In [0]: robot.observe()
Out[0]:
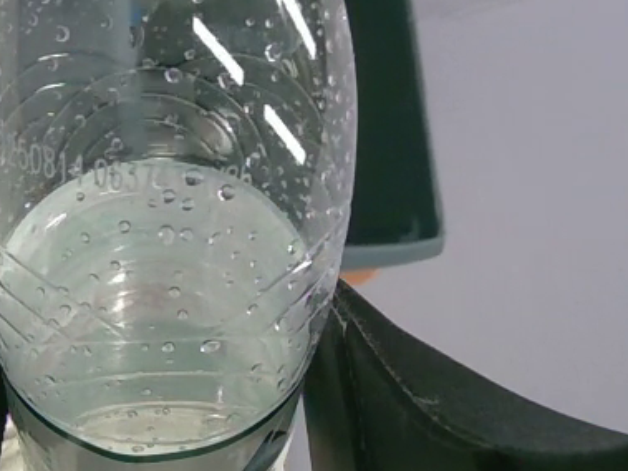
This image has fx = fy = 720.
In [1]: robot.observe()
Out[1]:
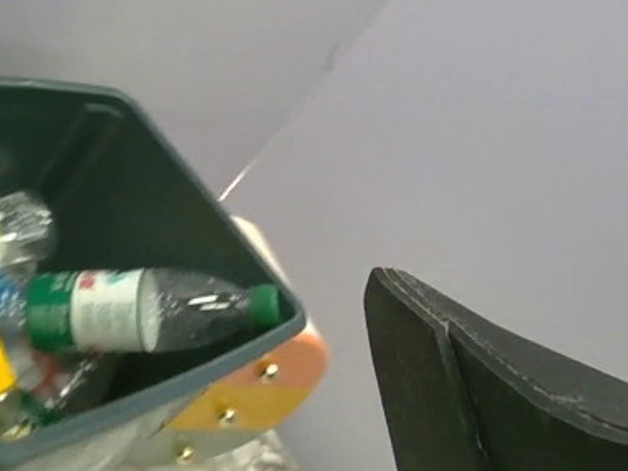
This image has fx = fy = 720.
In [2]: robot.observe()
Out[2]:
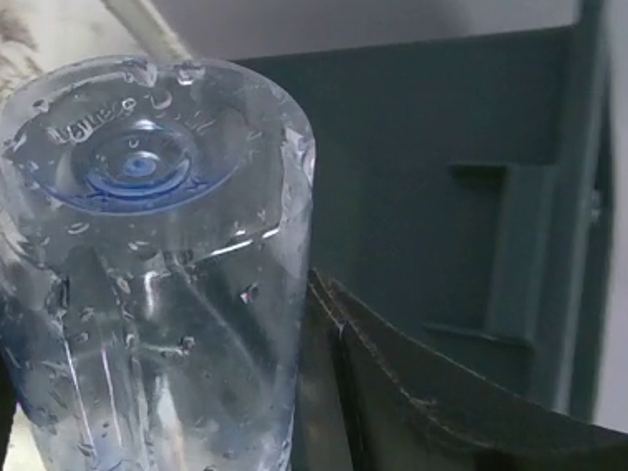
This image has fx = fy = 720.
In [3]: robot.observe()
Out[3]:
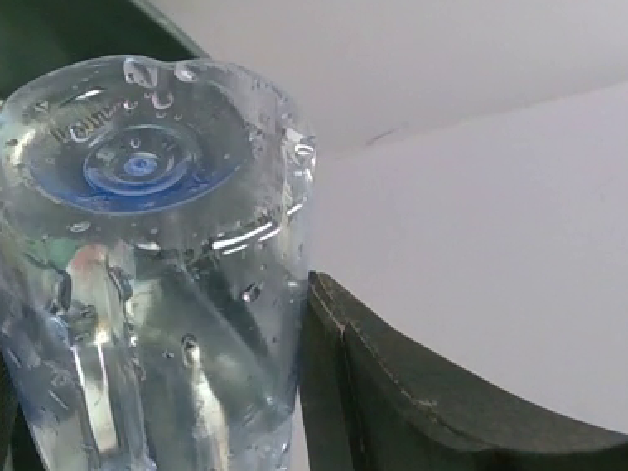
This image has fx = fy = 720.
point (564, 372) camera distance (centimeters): 81.7
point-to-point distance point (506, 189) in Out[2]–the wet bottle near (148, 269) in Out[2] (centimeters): 23.6
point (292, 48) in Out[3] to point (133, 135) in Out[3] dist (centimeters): 52.3
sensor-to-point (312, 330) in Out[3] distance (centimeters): 12.1
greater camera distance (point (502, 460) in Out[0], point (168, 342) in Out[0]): point (168, 342) in Out[0]
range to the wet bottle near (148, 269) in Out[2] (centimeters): 11.1
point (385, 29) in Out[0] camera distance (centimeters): 48.4
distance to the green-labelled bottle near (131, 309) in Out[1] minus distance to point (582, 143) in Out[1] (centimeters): -31.3
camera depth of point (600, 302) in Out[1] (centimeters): 83.3
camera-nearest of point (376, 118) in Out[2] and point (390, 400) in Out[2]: point (390, 400) in Out[2]
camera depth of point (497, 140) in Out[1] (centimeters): 87.6
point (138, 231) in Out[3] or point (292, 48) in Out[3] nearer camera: point (138, 231) in Out[3]
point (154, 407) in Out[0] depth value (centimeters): 10.4
